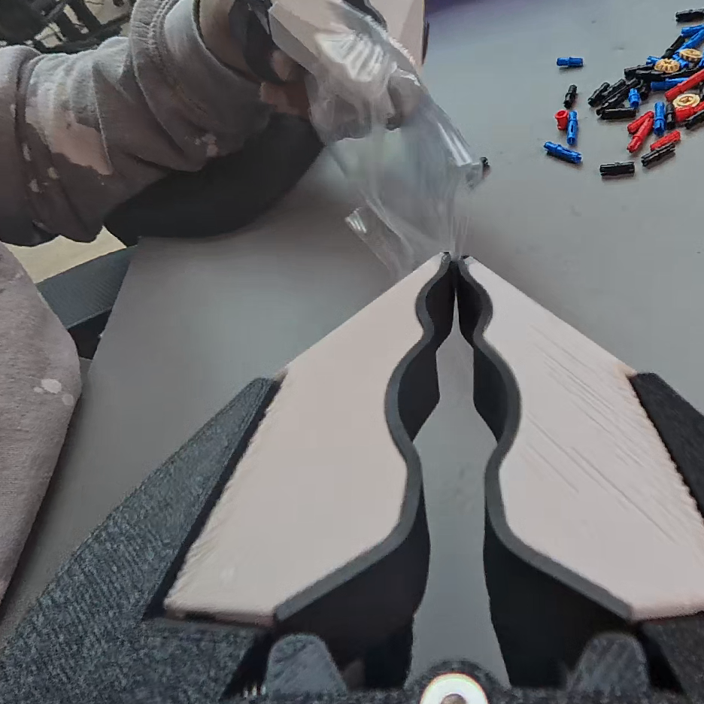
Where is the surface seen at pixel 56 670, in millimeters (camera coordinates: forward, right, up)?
(66, -27, -30)

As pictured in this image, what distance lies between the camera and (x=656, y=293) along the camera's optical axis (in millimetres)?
221

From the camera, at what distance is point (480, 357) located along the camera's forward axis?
101 millimetres

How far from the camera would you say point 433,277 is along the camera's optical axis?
0.121 m

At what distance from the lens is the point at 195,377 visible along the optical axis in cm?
32.6

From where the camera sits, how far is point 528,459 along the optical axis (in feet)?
0.259

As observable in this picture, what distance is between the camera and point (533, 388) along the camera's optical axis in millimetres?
90

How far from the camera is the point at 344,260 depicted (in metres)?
0.330

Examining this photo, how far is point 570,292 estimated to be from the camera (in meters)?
0.242

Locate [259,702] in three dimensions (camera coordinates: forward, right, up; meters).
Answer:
(0.056, -0.007, -0.030)

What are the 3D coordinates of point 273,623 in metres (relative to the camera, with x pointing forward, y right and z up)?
(0.067, -0.007, -0.028)

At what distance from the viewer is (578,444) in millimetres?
80
